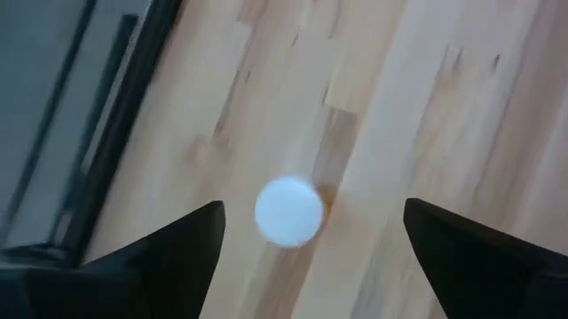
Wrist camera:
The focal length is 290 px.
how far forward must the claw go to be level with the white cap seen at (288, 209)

6.7 cm

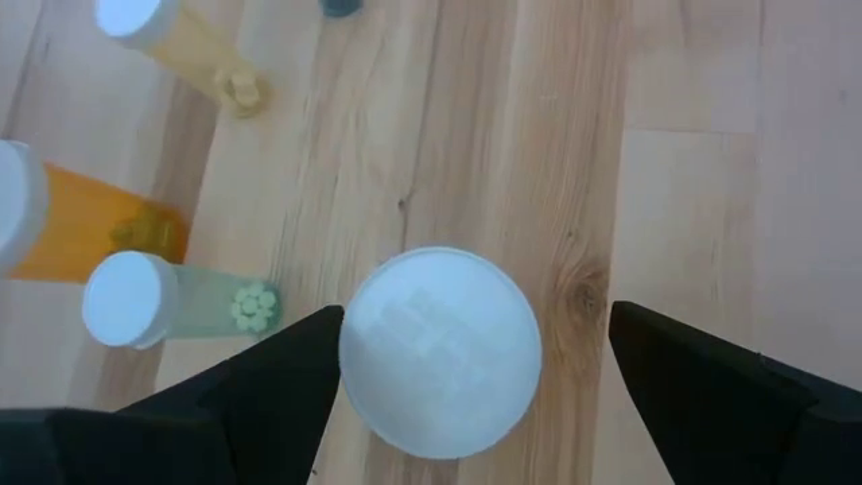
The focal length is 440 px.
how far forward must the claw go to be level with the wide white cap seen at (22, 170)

3.3 cm

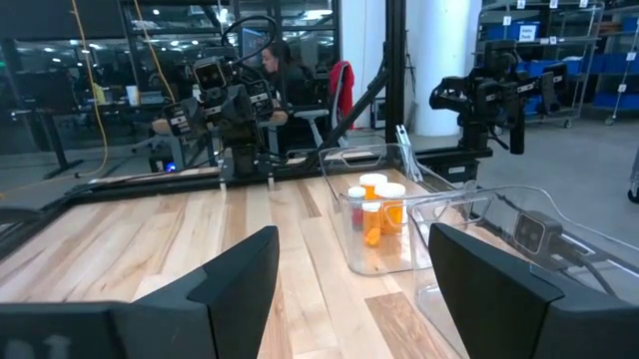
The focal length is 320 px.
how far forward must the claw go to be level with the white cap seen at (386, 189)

34.9 cm

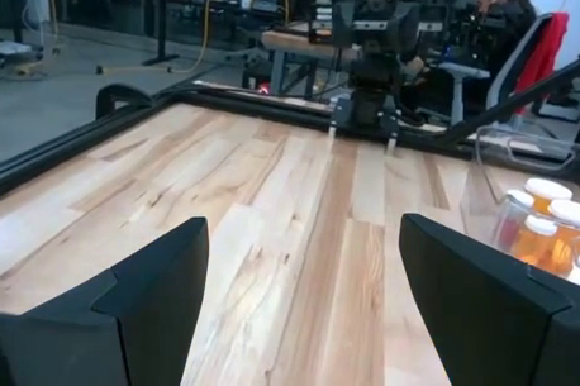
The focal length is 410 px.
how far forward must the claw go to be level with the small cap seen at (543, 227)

25.9 cm

